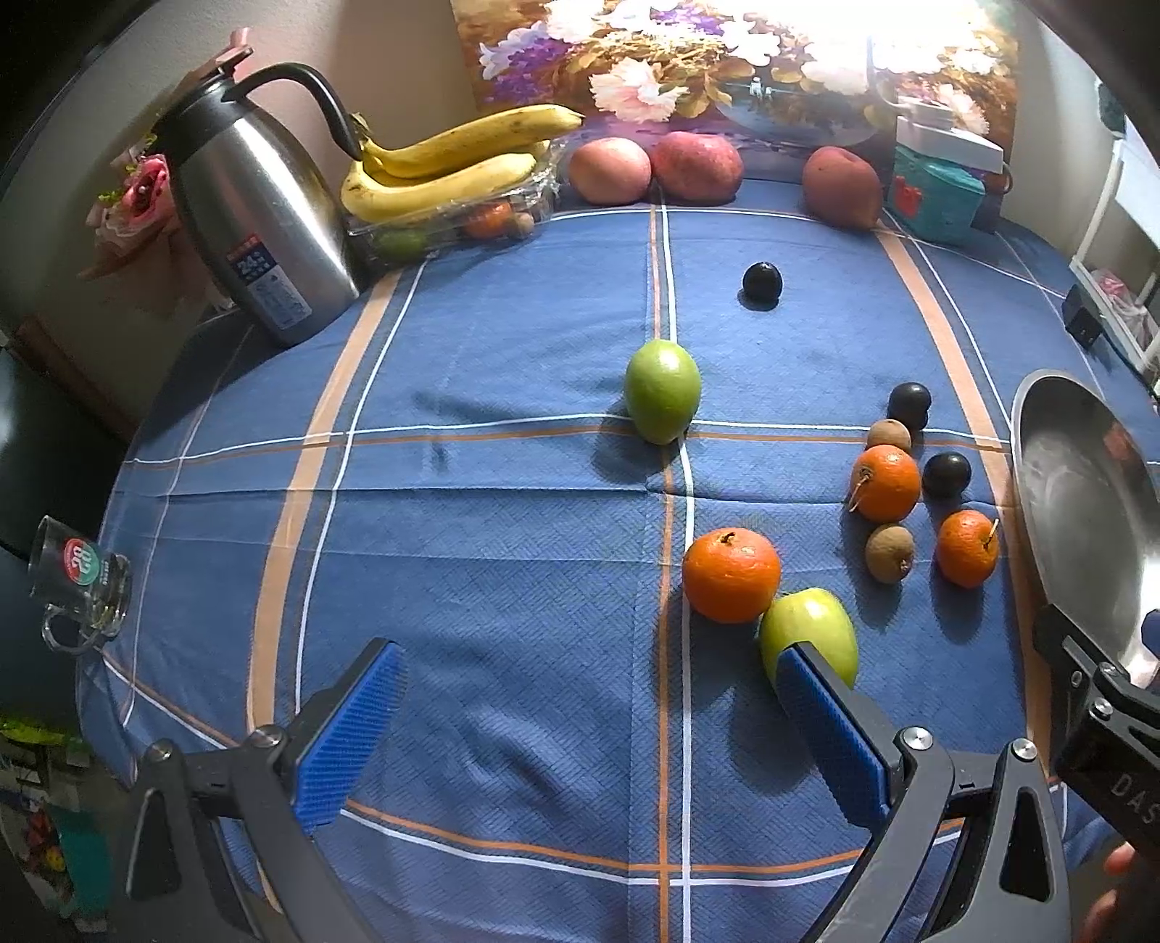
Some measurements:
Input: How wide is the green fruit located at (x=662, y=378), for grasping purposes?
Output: 36 millimeters, roughly.
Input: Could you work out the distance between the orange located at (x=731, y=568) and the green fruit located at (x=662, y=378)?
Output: Approximately 92 millimeters.
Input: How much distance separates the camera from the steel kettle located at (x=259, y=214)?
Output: I'd estimate 209 millimeters.
